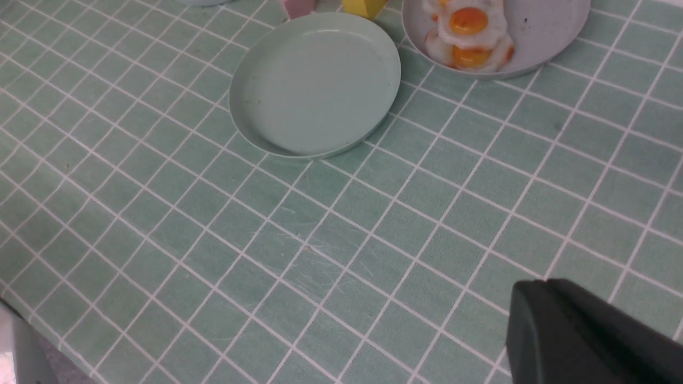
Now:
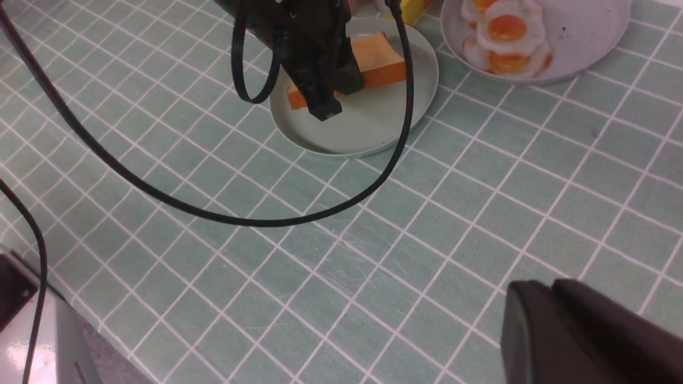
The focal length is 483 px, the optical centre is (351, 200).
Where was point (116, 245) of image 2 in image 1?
[75, 257]
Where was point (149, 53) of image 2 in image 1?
[103, 54]
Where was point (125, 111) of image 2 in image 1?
[81, 116]
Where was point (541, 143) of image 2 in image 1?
[505, 138]
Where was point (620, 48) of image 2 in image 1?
[581, 38]
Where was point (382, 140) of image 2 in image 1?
[346, 140]
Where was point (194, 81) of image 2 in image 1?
[152, 83]
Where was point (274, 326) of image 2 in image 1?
[240, 337]
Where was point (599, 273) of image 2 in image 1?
[565, 269]
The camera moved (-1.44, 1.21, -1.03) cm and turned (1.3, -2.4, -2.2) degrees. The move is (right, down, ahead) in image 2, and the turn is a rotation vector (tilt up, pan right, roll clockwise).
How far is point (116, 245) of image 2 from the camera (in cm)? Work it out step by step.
Same point in image 1: (75, 257)
Lens distortion: small
With the camera's turn undone = (75, 257) rotated by (-1.3, 2.4, 2.2) degrees = (98, 257)
Parallax in x = 98 - 116 = -18 px
Pixels from centre = 98 - 351 = -253 px
Depth = (focal length · move right - pixels from centre · move ahead) / parallax = (483 · (-1.44) - (-253) · (-1.03)) / (-18) = (-695.52 - 260.59) / (-18) = -956.11 / (-18) = 53.1 cm
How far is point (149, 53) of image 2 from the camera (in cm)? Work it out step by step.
Same point in image 1: (103, 54)
Lens distortion: small
With the camera's turn undone = (103, 54) rotated by (-1.3, 2.4, 2.2) degrees = (135, 60)
Parallax in x = 135 - 149 = -14 px
Pixels from centre = 135 - 351 = -216 px
Depth = (focal length · move right - pixels from centre · move ahead) / parallax = (483 · (-1.44) - (-216) · (-1.03)) / (-14) = (-695.52 - 222.48) / (-14) = -918 / (-14) = 65.6 cm
